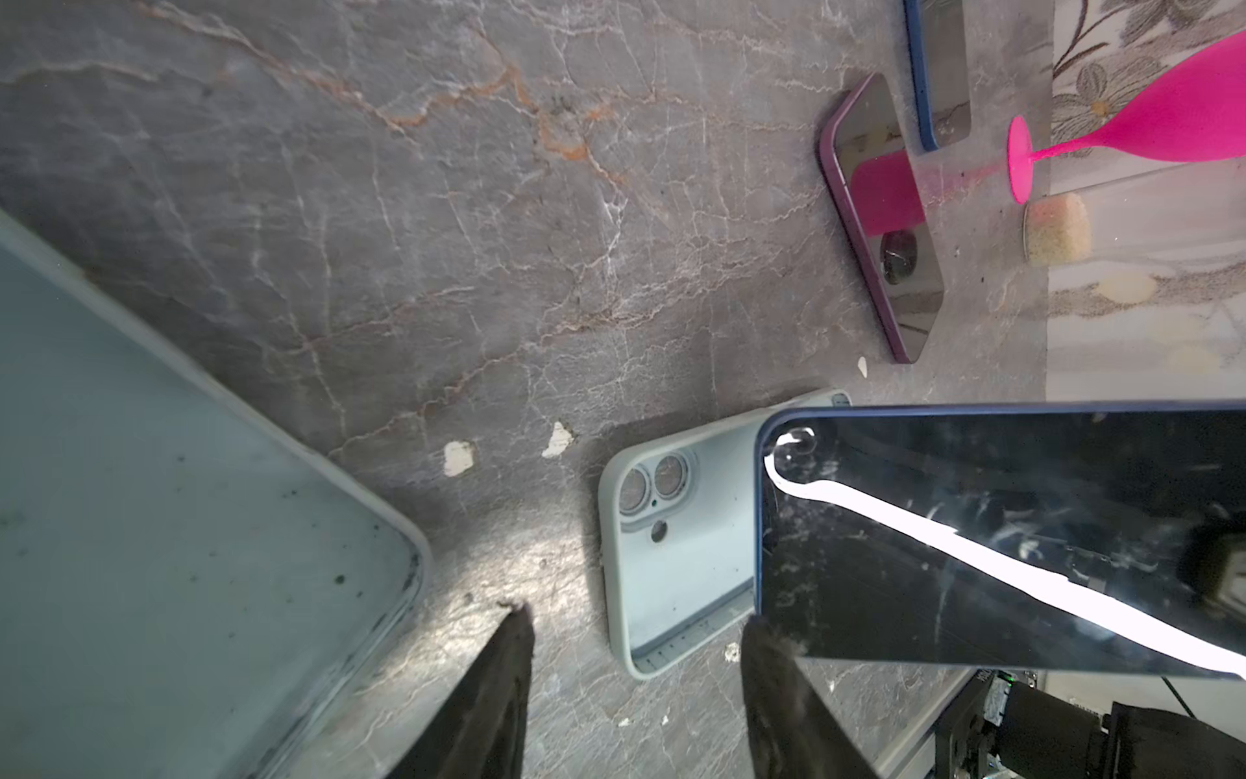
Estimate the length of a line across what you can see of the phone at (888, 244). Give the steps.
Real size: about 14.8 cm
Opposite edges: (846, 97), (920, 354)
Size in the image = sqrt((920 - 846)^2 + (354 - 97)^2) = 267 px
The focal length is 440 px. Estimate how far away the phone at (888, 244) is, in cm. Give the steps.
Distance from the camera = focal length * real size / size in the image = 440 * 14.8 / 267 = 24.4 cm
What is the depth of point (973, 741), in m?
0.333
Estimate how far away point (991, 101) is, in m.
0.365
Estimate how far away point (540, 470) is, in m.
0.132
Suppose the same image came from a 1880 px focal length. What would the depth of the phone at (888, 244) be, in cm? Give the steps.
Distance from the camera = focal length * real size / size in the image = 1880 * 14.8 / 267 = 104.2 cm
